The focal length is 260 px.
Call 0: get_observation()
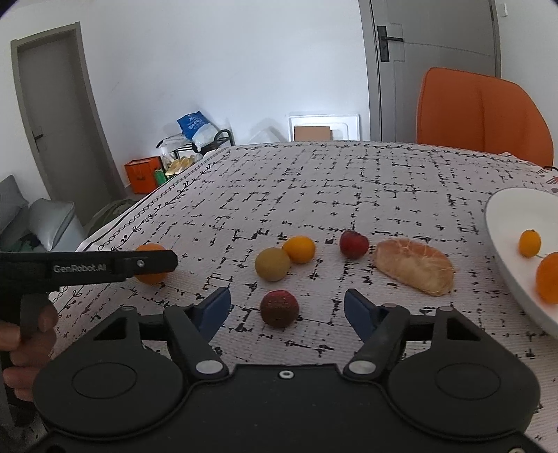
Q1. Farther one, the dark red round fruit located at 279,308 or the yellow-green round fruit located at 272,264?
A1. the yellow-green round fruit

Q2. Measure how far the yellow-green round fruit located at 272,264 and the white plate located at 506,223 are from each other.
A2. 22.1 centimeters

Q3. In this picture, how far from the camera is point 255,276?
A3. 21.5 centimeters

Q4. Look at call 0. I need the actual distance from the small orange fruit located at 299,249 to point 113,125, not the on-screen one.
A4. 287.7 centimeters

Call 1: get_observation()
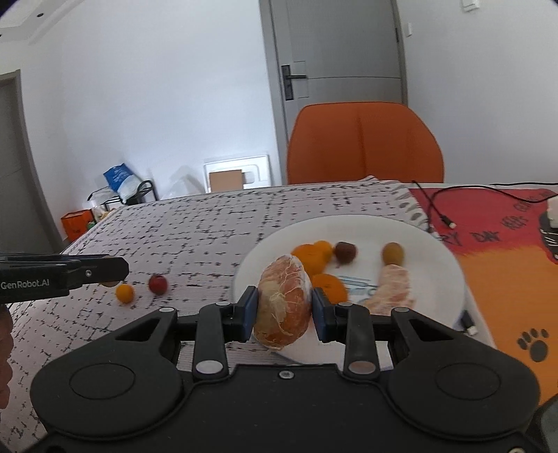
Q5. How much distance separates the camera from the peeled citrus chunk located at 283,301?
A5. 12.1 centimeters

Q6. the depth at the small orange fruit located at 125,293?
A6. 26.0 centimeters

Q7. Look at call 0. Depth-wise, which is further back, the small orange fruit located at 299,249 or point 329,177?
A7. point 329,177

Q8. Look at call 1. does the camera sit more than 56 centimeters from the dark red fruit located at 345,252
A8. no

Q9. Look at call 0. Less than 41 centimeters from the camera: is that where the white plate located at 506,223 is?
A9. yes

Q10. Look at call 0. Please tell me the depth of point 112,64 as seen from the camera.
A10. 171.9 centimeters

